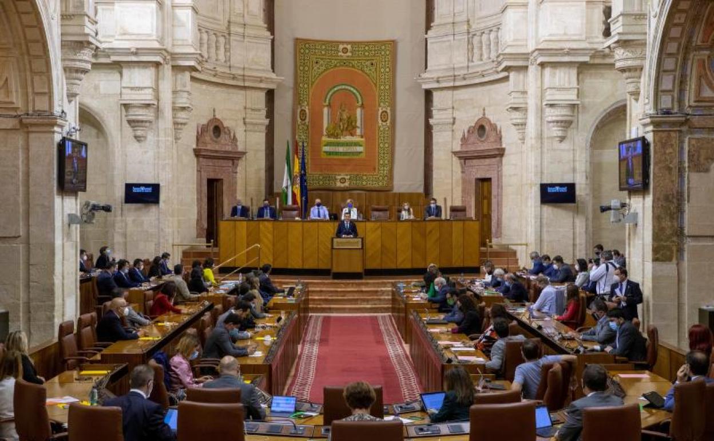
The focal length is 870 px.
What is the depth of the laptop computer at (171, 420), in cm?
623.4
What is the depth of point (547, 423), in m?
6.18
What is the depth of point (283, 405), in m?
6.89
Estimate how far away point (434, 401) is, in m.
6.73
